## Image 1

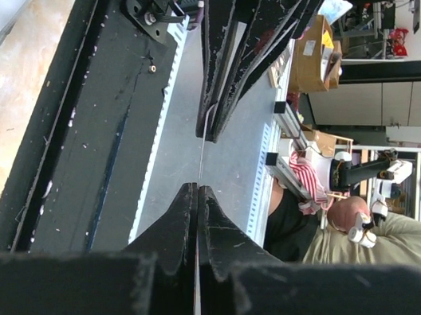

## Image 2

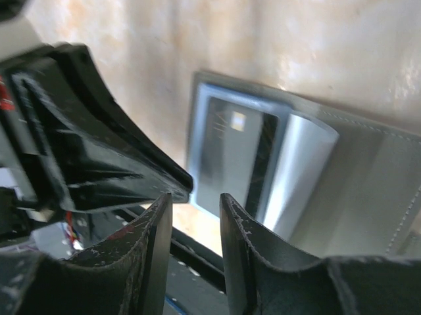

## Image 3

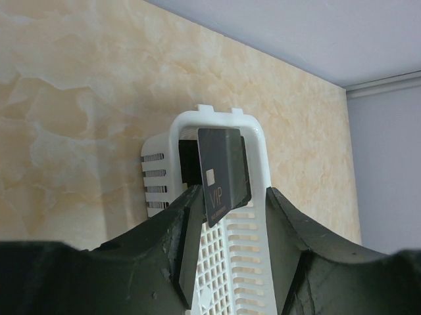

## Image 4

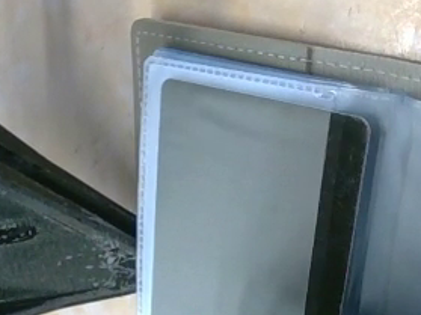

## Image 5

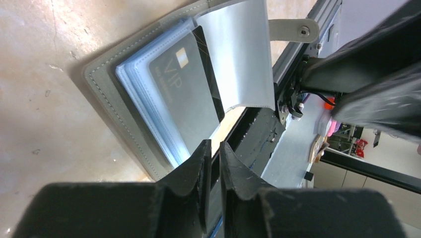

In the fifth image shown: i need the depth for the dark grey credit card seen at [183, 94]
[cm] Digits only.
14.8
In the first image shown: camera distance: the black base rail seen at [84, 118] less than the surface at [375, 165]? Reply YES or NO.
YES
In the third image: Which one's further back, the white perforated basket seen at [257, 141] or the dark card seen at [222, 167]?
white perforated basket
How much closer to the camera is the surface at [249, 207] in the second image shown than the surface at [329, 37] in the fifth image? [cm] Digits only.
31.4
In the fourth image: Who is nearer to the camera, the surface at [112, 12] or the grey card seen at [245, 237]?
grey card seen at [245, 237]
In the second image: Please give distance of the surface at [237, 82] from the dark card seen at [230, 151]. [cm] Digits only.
4.7
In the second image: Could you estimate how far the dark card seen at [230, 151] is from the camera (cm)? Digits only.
19.1
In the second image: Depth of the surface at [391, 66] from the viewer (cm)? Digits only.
13.3
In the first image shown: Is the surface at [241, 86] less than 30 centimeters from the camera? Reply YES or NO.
YES
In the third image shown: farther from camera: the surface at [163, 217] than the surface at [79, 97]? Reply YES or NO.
NO
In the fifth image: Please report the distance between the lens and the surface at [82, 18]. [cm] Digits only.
10.2
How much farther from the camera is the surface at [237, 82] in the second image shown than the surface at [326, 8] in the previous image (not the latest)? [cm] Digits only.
4.6
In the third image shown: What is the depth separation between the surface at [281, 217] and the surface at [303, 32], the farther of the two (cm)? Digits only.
21.3
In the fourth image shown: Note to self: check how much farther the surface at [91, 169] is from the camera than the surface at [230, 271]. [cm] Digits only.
6.5
